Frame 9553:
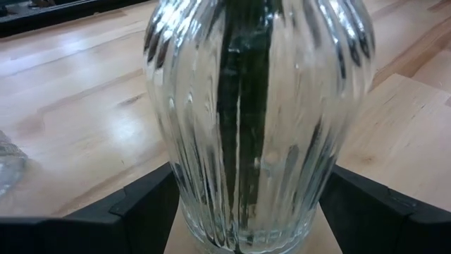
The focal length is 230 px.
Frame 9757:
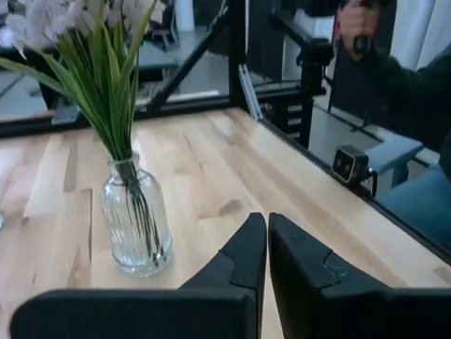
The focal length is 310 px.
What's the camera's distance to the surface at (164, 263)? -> 33.6 cm
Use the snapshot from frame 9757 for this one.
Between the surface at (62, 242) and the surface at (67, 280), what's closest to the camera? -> The surface at (67, 280)
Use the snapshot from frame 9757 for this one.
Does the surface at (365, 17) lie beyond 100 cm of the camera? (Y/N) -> N
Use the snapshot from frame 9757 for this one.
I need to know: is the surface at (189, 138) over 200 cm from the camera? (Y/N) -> N
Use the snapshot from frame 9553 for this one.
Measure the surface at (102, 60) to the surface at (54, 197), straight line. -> 16.8 cm
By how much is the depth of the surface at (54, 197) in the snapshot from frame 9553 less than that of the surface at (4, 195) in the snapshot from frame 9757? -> 34.5 cm
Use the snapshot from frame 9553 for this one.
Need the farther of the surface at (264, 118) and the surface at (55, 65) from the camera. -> The surface at (55, 65)
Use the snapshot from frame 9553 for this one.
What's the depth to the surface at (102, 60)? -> 24.8 cm
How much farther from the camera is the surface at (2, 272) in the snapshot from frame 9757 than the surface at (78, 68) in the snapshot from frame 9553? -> 10.2 cm
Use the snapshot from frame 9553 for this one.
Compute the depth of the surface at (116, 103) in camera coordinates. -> 19.1 cm
